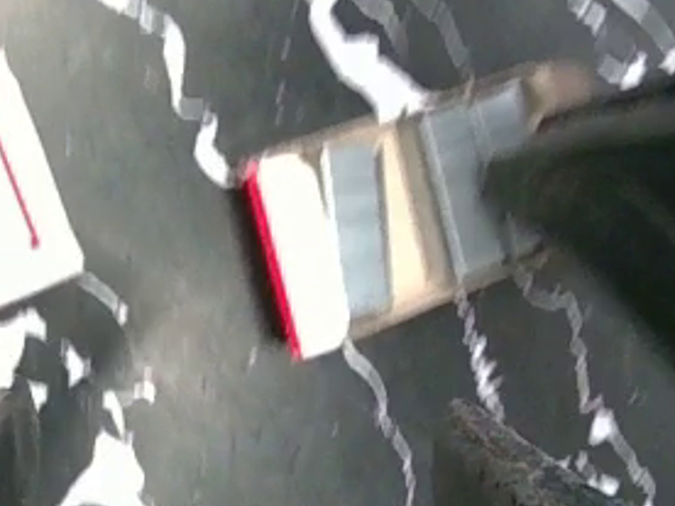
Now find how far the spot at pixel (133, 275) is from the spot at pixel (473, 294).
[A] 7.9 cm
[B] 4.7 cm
[A]
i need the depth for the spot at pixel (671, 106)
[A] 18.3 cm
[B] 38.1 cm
[A]
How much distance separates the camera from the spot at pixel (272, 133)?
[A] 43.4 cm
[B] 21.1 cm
[B]
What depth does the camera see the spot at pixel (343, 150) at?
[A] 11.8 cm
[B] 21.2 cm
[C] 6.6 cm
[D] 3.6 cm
[B]
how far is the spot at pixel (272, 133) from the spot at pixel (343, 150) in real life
1.4 cm
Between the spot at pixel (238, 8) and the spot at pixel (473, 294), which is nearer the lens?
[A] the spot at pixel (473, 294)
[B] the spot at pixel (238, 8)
[B]
